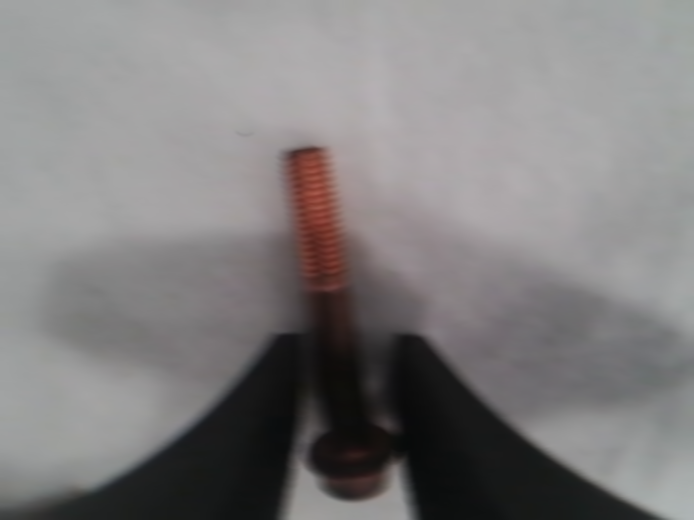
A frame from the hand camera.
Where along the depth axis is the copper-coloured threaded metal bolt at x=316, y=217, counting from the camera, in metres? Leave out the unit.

0.108

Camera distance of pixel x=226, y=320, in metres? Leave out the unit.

0.130

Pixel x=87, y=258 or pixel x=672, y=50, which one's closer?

pixel x=672, y=50

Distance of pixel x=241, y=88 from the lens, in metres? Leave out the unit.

0.118

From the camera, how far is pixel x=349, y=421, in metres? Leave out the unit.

0.112

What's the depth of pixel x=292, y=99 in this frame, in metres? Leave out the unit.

0.117

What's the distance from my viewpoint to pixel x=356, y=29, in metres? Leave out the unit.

0.113

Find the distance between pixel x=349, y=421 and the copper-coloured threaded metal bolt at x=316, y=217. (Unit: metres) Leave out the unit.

0.043

